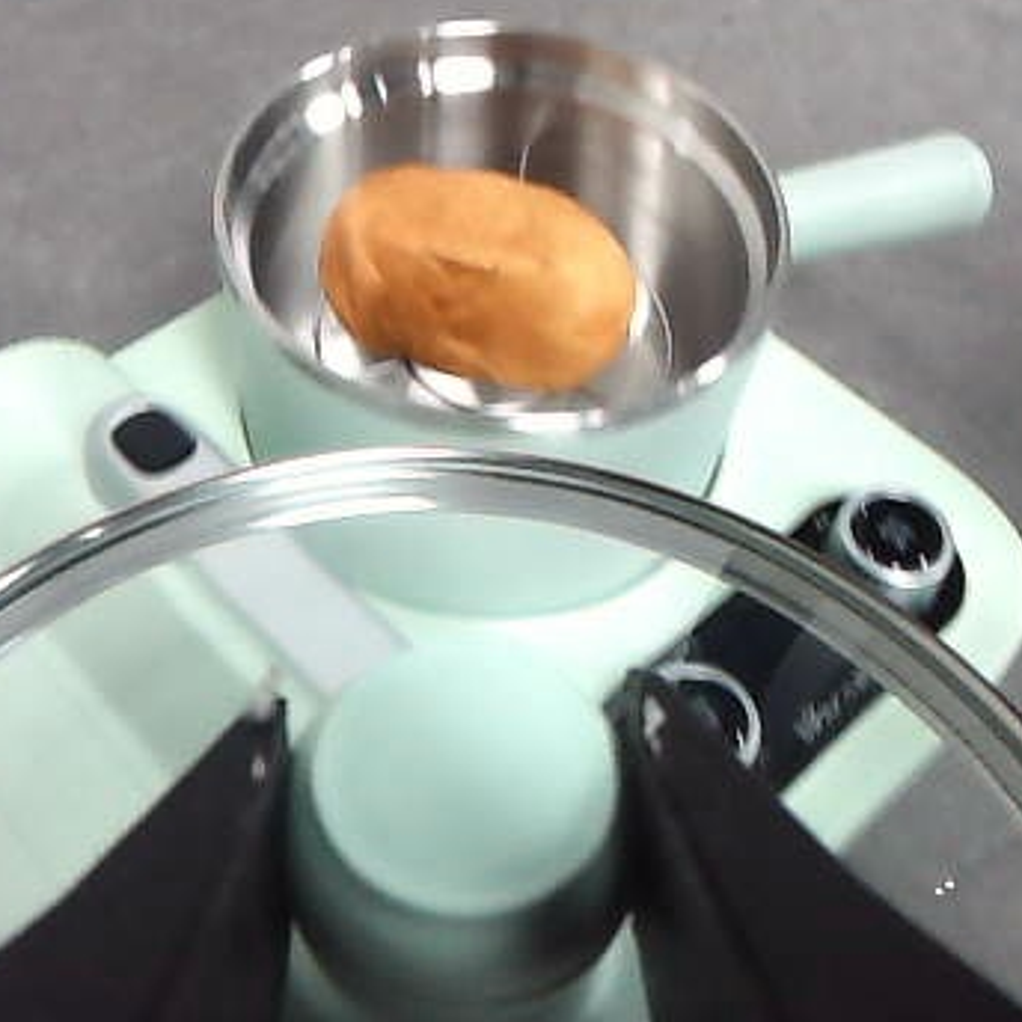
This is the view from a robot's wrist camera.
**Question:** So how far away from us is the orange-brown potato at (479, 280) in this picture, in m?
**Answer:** about 0.362 m

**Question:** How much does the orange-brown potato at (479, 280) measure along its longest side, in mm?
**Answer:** about 89 mm

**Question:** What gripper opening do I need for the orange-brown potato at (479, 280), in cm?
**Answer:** about 5.9 cm

